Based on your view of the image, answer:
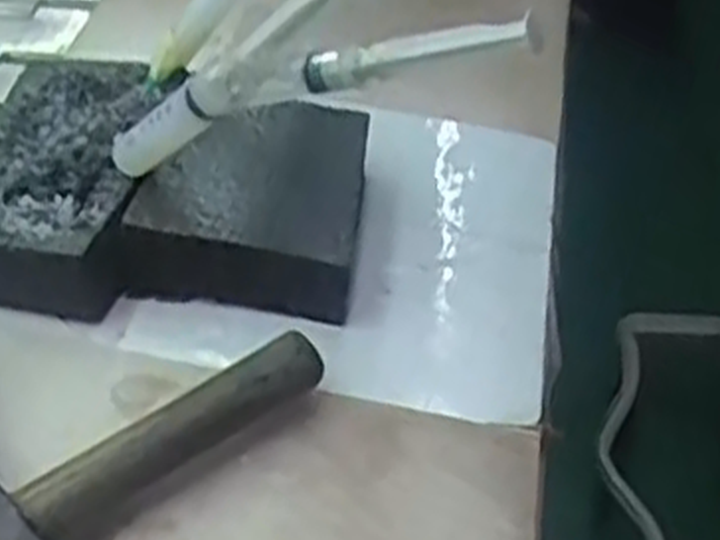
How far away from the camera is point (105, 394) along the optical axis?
1.359 feet

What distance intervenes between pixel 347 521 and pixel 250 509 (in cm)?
3.2

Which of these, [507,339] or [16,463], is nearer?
[16,463]

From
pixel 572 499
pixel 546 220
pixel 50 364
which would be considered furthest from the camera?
pixel 572 499

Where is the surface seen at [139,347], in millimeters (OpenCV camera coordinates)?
(-82, 29, 429)

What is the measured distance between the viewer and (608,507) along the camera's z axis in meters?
1.159

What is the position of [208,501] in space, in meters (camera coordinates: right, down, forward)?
(-0.050, 0.076, 0.380)

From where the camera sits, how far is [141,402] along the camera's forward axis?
0.411 metres

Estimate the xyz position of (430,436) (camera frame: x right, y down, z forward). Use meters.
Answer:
(0.024, 0.057, 0.394)

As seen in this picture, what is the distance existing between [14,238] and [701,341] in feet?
3.253

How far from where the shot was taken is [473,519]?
1.222 ft

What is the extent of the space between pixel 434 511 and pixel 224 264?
0.123m

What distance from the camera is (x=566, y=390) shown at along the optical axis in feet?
4.362

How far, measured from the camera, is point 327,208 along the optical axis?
44.7 cm

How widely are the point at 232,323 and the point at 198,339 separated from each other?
14mm

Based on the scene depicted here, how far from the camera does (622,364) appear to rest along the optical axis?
132.3cm

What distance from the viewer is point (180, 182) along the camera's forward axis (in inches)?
17.82

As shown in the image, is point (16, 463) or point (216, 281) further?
point (216, 281)

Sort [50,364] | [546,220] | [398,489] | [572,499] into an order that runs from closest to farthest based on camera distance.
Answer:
[398,489] < [50,364] < [546,220] < [572,499]

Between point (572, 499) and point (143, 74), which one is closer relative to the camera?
point (143, 74)

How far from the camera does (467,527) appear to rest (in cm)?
37.1

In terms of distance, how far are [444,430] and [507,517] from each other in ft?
0.127

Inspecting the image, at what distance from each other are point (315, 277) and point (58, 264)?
0.309ft
